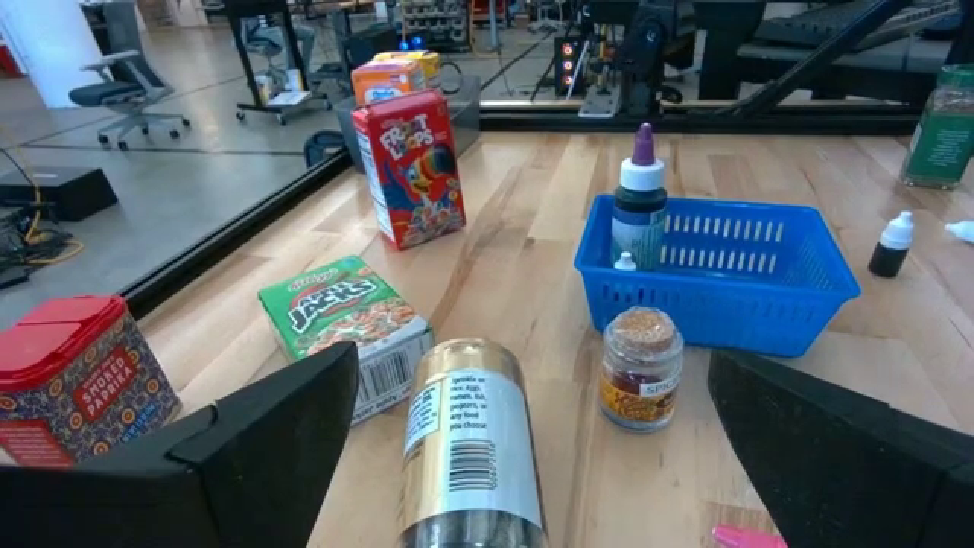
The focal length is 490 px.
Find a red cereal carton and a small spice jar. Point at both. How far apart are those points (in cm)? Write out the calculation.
Red cereal carton: at (408, 165), depth ≈ 48.0 cm
Small spice jar: at (642, 370), depth ≈ 27.8 cm
Difference in the image plane ≈ 23.2 cm
Depth difference = 48.0 - 27.8 = 20.2 cm
Total distance = √(difference in the image plane² + depth difference²) = √(23.2² + 20.2²) = 30.8 cm
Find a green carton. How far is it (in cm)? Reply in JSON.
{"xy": [343, 311], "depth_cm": 35.0}
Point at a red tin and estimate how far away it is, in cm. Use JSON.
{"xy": [69, 382], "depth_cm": 24.9}
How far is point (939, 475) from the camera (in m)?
0.058
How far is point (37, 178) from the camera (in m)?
2.932
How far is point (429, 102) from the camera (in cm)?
46.4
